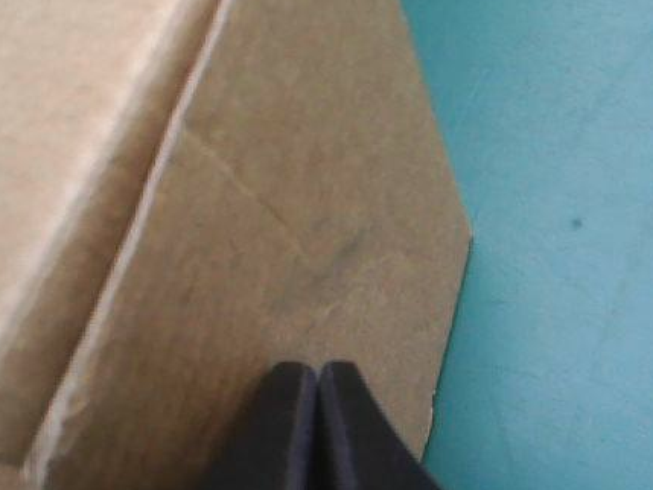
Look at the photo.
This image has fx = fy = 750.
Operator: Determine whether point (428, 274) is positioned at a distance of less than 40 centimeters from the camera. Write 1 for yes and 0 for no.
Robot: 1
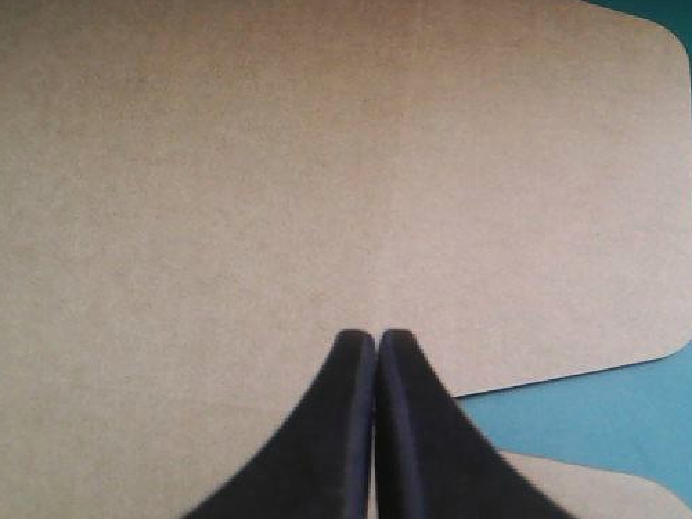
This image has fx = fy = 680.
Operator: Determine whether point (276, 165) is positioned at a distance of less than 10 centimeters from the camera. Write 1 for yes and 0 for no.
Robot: 0
